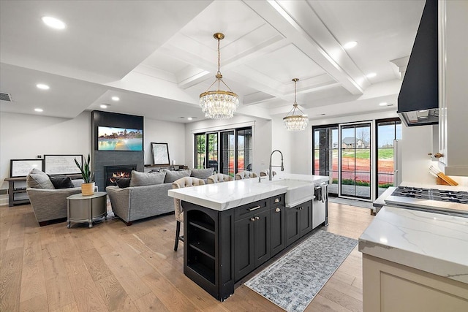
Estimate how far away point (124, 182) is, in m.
4.176
